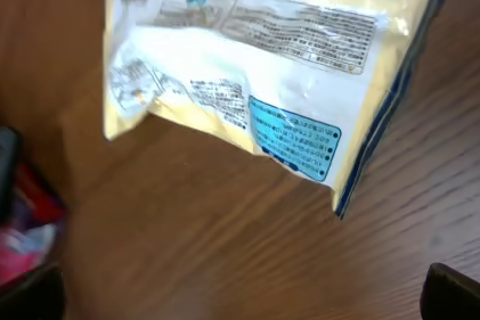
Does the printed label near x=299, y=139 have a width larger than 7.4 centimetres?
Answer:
nope
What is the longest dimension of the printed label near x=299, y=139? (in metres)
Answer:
Maybe 0.052 metres.
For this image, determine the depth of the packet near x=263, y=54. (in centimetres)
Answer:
21.5 centimetres or so.
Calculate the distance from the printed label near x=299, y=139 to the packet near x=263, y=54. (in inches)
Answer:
Roughly 2.1 inches.
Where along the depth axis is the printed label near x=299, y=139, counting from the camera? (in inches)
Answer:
Maybe 8.5 inches.
